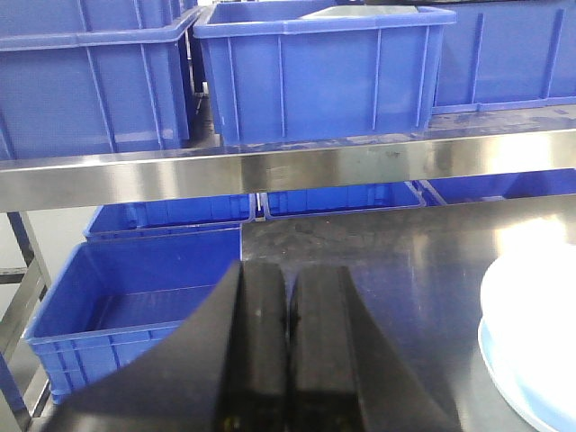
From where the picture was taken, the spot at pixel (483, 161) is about 61.3 cm away.
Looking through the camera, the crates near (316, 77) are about 60.9 cm away.
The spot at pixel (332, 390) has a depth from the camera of 7.2 cm.
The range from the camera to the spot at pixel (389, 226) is 59.8 cm.
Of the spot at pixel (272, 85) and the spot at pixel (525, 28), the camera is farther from the spot at pixel (525, 28).
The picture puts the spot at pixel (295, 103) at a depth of 62.2 cm.
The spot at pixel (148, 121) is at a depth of 60.2 cm.
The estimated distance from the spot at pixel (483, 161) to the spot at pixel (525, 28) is 26.7 cm.
